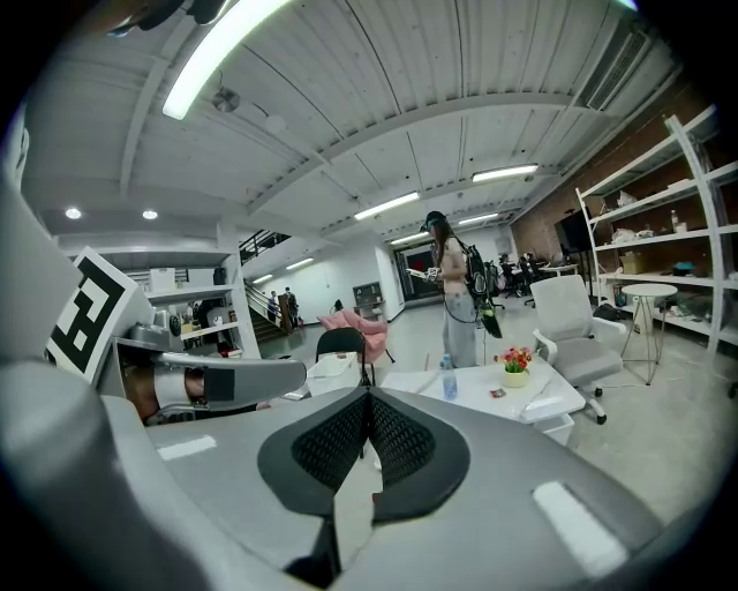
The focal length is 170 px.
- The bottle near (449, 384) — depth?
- Seen from the camera, the bottle near (449, 384) lies at a depth of 0.721 m.
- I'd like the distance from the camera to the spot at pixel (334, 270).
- The spot at pixel (334, 270) has a depth from the camera of 5.396 m.
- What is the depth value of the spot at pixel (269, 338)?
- The range from the camera to the spot at pixel (269, 338) is 4.559 m.
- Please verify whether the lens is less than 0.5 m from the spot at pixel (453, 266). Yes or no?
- No
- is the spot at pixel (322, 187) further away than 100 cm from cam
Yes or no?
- Yes
